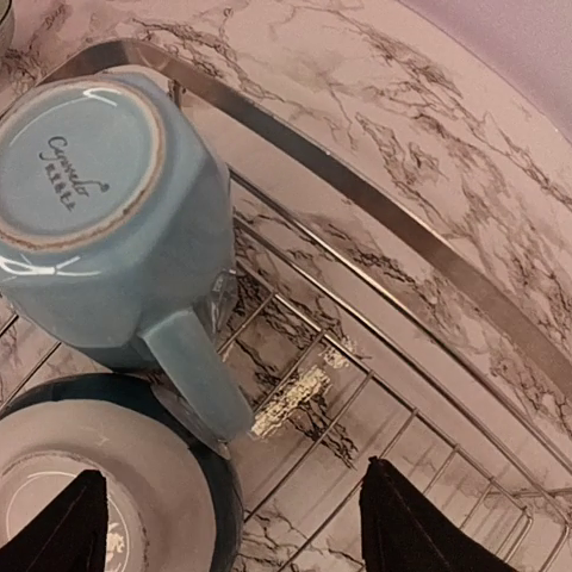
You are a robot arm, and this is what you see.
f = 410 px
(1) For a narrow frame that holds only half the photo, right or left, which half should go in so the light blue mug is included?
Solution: left
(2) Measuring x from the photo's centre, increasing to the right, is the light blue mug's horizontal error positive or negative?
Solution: negative
